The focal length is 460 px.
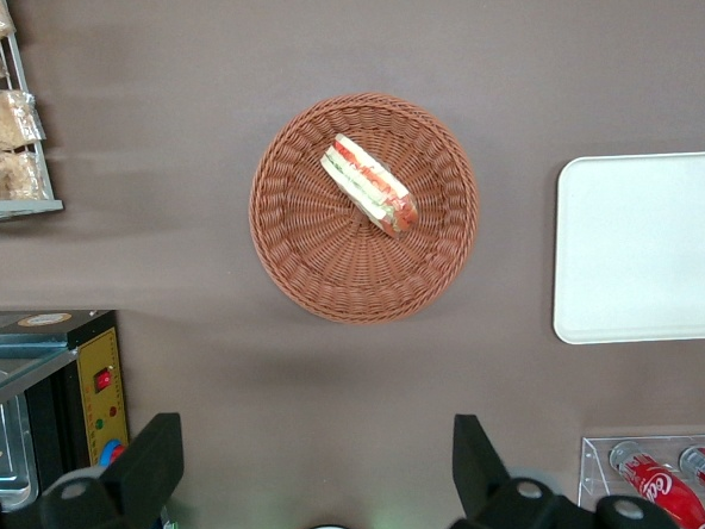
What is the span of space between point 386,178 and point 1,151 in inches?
19.61

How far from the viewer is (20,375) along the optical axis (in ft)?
1.548

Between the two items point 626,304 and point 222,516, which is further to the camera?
point 222,516

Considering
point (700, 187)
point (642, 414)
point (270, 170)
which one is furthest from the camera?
point (642, 414)

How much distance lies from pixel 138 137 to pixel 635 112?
0.677m

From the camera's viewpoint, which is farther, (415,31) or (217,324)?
(217,324)

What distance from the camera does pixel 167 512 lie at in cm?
72.7

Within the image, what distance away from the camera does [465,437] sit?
5.09 inches

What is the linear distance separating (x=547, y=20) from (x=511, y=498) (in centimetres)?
66.4

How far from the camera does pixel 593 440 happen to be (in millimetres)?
699

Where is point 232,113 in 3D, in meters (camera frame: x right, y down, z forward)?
(-0.162, -0.204, 0.630)

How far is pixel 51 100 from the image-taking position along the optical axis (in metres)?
0.630

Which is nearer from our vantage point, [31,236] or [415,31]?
[415,31]

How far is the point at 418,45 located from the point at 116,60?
0.404 m

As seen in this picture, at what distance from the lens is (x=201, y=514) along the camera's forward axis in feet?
2.386

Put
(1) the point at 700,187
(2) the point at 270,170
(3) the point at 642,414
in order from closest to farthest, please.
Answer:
(2) the point at 270,170, (1) the point at 700,187, (3) the point at 642,414

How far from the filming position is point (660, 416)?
69.2 centimetres

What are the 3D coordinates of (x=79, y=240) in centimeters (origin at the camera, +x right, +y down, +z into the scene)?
(-39.1, -3.5, 66.0)

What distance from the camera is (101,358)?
62.8cm

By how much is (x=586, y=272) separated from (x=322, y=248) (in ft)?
1.243

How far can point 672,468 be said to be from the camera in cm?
70.6

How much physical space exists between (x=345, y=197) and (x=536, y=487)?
1.810 ft

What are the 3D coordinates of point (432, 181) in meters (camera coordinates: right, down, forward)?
(0.108, -0.112, 0.625)
